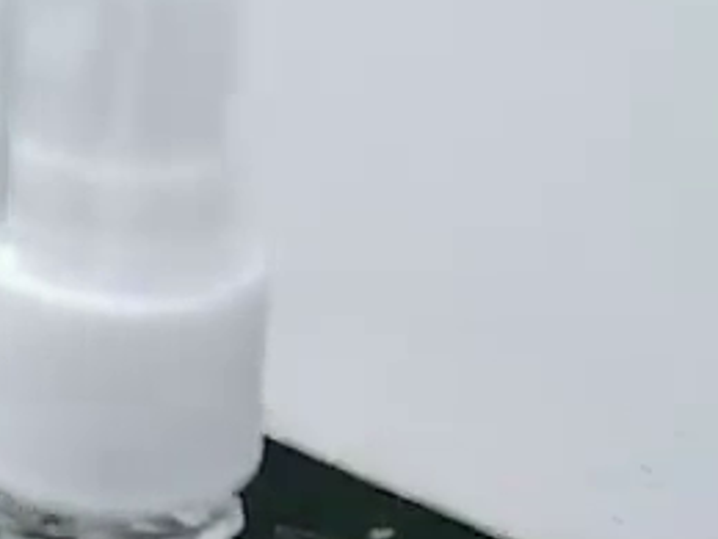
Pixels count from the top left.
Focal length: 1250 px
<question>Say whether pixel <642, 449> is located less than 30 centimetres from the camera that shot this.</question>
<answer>Nope.</answer>
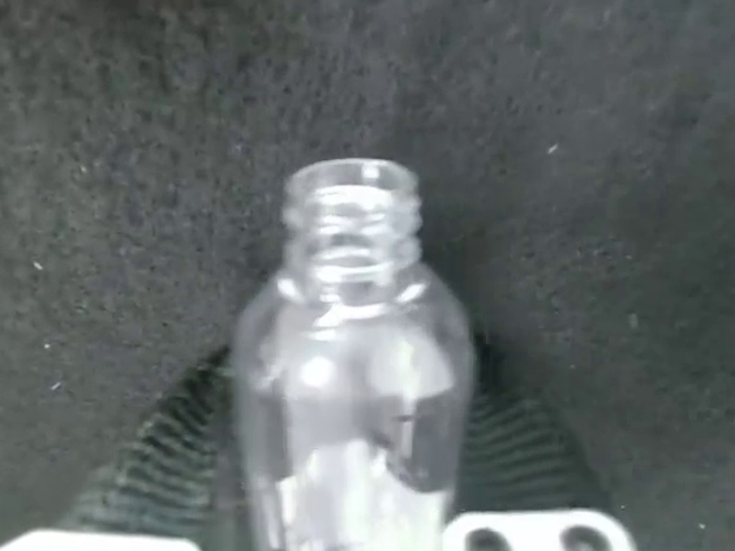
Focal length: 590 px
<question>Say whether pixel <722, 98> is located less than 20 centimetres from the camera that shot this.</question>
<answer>Yep.</answer>
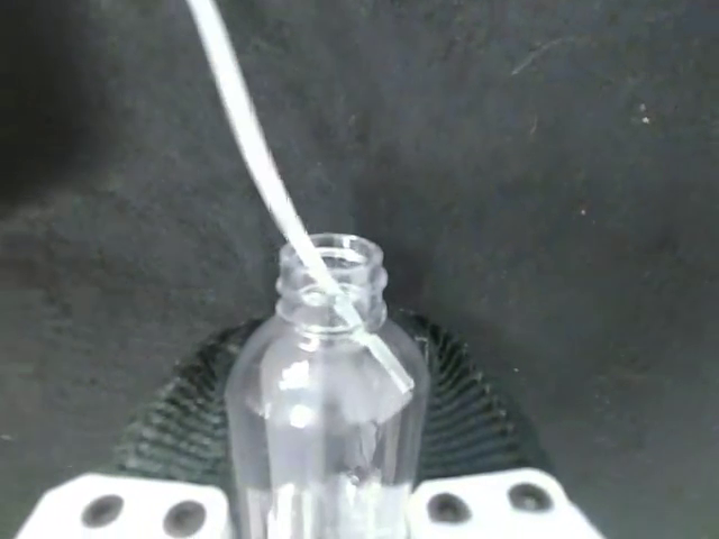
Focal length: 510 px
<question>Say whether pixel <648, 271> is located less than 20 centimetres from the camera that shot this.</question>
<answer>Yep.</answer>
